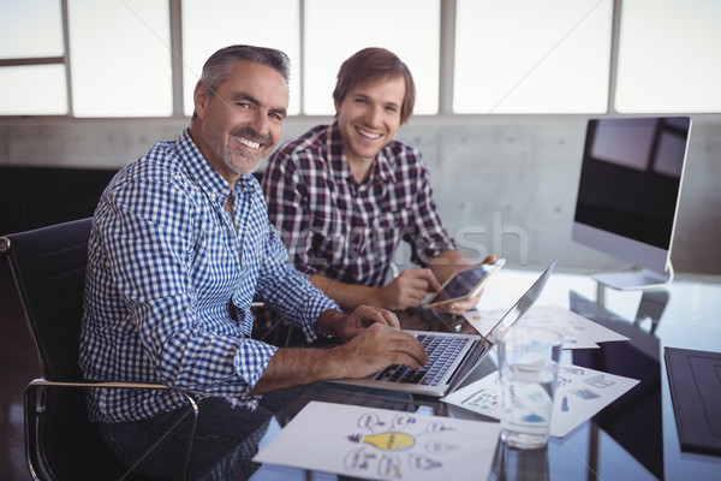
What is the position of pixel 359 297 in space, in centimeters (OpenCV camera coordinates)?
(0, 17, 175)

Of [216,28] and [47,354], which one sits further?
[216,28]

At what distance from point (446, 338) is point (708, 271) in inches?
135

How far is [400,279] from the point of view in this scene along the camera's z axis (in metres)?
1.62

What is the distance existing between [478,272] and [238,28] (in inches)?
147

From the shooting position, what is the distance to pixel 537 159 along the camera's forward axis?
4.16 metres

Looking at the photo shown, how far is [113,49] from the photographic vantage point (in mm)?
4984

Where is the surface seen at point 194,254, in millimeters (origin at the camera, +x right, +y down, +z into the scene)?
(-341, 28, 1230)

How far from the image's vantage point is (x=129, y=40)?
499 cm

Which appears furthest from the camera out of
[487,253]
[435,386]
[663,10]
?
[487,253]

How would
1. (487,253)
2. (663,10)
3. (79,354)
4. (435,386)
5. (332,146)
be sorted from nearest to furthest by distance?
(435,386) < (79,354) < (332,146) < (663,10) < (487,253)

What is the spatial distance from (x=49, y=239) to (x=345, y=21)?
12.1ft

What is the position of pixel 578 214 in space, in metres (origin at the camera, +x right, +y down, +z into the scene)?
(0.77, -0.09, 2.13)

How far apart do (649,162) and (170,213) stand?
1.41 meters

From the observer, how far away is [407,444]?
0.77 metres

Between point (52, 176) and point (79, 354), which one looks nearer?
point (79, 354)

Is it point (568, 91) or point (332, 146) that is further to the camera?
point (568, 91)

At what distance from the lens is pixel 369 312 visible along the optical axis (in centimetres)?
135

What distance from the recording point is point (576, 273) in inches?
81.9

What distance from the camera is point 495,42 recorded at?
4199 mm

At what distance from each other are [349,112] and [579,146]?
8.33 ft

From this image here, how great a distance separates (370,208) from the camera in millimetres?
2084

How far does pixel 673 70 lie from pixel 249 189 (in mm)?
3513
